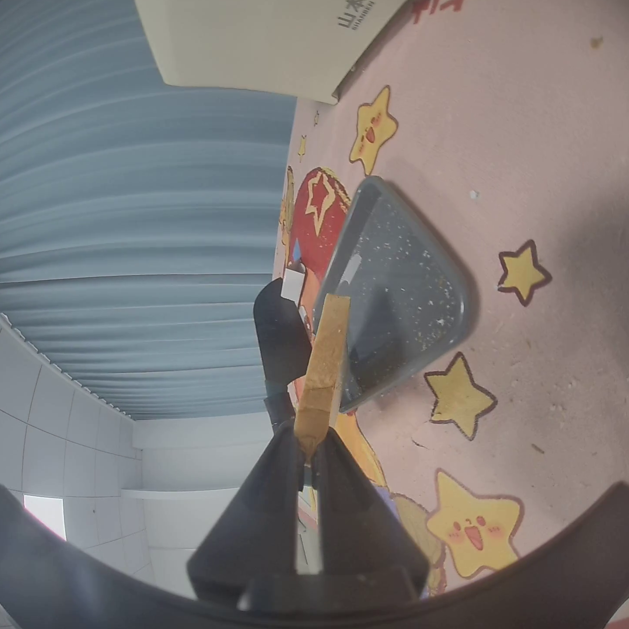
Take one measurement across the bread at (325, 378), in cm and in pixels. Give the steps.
Physical size ≈ 1.5 cm
Edge pixels: (306, 374), (341, 383)
Size in pixels = √((341 − 306)² + (383 − 374)²) = 36 px
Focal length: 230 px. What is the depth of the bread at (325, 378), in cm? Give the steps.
Depth = focal length × physical size ÷ size in pixels = 230 × 1.5 ÷ 36 = 9.6 cm
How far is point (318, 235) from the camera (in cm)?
24.4
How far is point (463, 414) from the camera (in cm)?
8.0
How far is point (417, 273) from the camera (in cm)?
9.9
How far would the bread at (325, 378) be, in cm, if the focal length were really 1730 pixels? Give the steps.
Depth = focal length × physical size ÷ size in pixels = 1730 × 1.5 ÷ 36 = 72.1 cm
